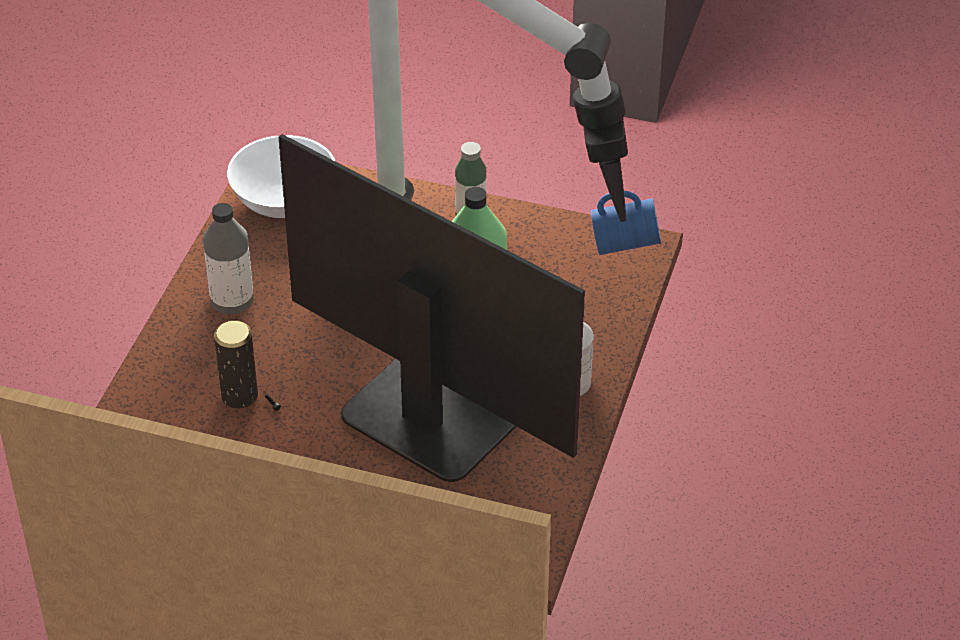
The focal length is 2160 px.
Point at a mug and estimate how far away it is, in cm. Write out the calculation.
Location: (628, 230)
Edges: (593, 226), (655, 214)
Size in the image = sqrt((655 - 593)^2 + (226 - 214)^2) = 63 px
Physical size ≈ 9.2 cm
Distance from the camera = focal length * physical size / size in the image = 2160 * 9.2 / 63 = 315.4 cm
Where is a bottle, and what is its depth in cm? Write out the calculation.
Location: (228, 262)
Edges: (205, 260), (249, 256)
Size in the image = sqrt((249 - 205)^2 + (260 - 256)^2) = 44 px
Physical size ≈ 6.5 cm
Distance from the camera = focal length * physical size / size in the image = 2160 * 6.5 / 44 = 319.1 cm
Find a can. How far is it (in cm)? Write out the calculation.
Location: (236, 364)
Edges: (218, 366), (254, 362)
Size in the image = sqrt((254 - 218)^2 + (366 - 362)^2) = 36 px
Physical size ≈ 5.1 cm
Distance from the camera = focal length * physical size / size in the image = 2160 * 5.1 / 36 = 306.0 cm
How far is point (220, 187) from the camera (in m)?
4.449
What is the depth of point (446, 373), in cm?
301.3
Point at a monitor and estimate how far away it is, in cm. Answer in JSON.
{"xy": [434, 317], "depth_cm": 292.3}
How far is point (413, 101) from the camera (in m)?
4.649
